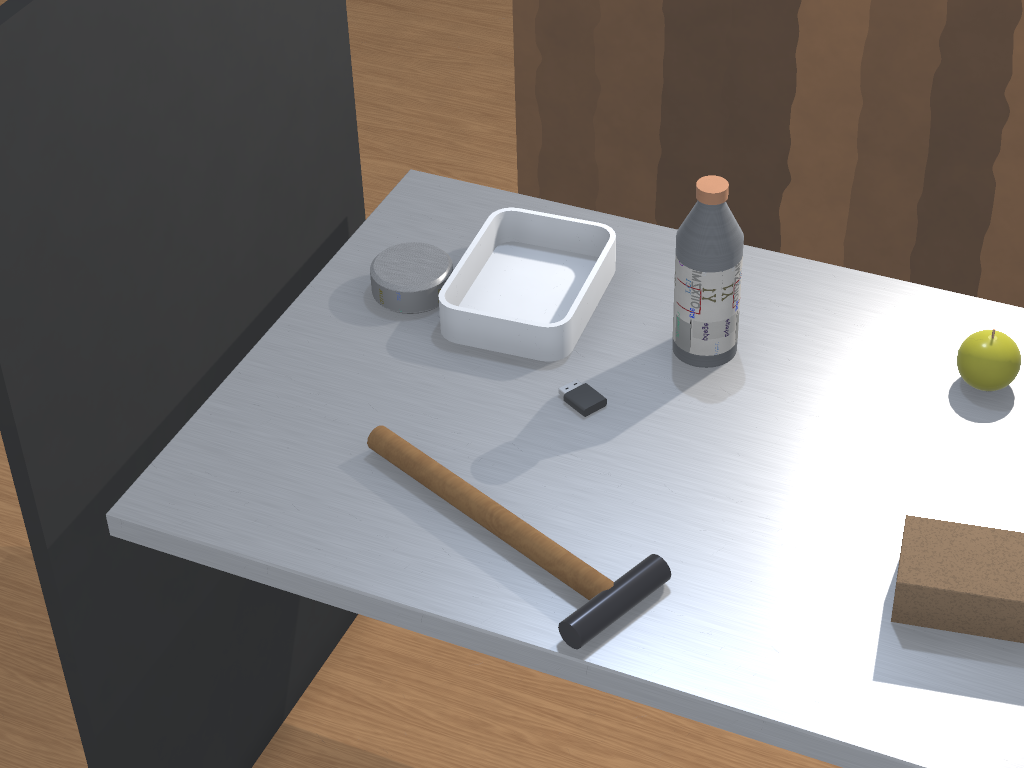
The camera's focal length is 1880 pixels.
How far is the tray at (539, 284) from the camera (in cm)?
190.5
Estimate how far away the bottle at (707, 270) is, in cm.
176.6
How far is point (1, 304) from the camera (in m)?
1.596
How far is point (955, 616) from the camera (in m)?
1.547
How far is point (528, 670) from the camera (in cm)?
241.0
